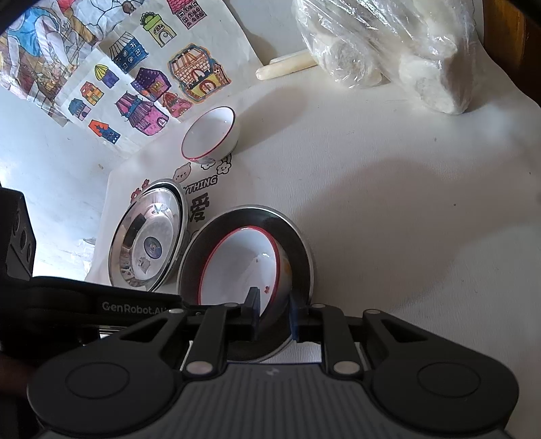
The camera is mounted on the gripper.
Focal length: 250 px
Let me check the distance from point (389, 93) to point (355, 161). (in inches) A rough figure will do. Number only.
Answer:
4
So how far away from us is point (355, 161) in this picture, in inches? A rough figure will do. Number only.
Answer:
9
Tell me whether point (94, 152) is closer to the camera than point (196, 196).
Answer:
No
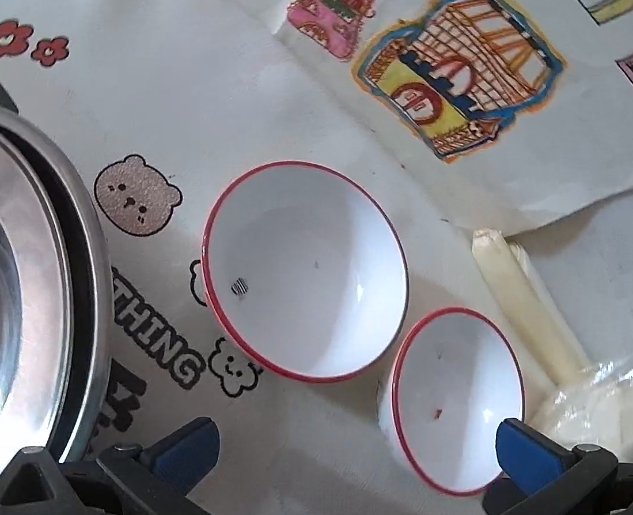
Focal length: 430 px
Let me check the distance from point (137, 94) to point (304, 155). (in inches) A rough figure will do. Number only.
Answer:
4
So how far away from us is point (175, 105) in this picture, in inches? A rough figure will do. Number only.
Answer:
8
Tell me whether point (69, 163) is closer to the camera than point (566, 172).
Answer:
Yes
